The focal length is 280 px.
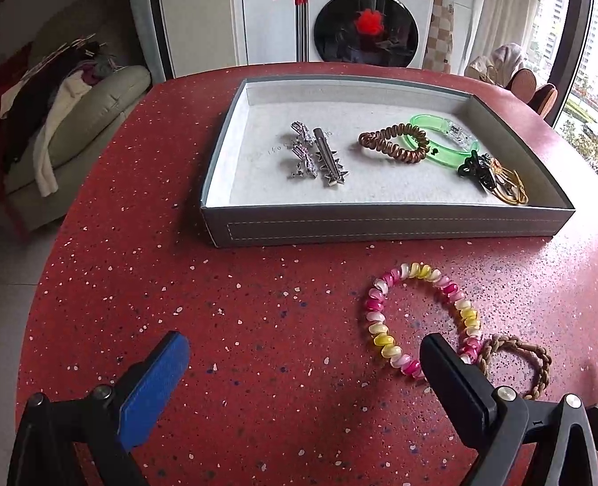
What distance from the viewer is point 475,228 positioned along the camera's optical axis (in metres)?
0.158

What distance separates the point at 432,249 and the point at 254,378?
13.2 centimetres

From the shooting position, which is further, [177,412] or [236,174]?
[236,174]

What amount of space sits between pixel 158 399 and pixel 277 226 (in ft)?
0.345

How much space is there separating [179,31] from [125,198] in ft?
3.034

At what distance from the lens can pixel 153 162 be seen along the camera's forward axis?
9.28 inches

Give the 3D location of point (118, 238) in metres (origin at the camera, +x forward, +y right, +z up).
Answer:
(0.179, -0.138, 0.005)

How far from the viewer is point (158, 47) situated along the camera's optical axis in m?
0.741

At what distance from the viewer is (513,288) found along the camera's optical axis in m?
0.144

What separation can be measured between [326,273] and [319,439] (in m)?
0.090

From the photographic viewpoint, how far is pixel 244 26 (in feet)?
3.112

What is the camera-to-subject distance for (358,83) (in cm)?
27.2

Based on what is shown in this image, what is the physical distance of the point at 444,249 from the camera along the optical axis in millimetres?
165

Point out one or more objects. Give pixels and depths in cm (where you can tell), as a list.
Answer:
- braided tan hair tie (536, 359)
- pink-yellow coil bracelet (378, 329)
- brown coil hair tie (394, 142)
- washing machine (367, 15)
- grey tray (389, 227): 15.5 cm
- green bangle (442, 140)

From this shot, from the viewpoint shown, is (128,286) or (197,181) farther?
(197,181)

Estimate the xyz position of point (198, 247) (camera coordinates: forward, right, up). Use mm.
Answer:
(170, -65, -3)

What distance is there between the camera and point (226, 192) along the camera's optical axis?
7.34 inches

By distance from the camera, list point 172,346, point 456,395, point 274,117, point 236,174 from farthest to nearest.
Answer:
1. point 274,117
2. point 236,174
3. point 172,346
4. point 456,395
